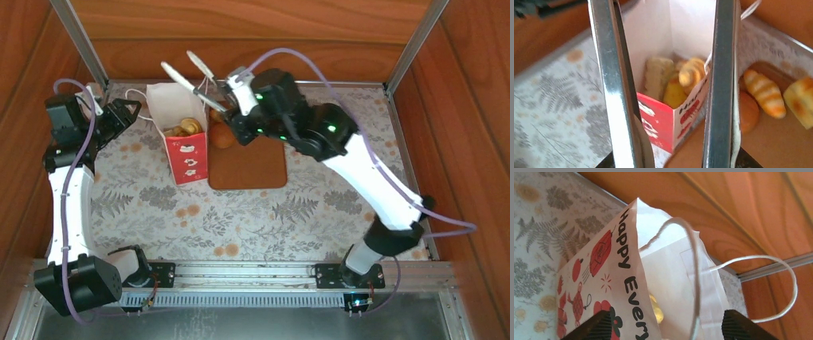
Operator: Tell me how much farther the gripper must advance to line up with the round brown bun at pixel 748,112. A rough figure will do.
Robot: Close to 33 centimetres.
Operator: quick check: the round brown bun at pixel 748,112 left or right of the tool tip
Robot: Going by the photo, right.
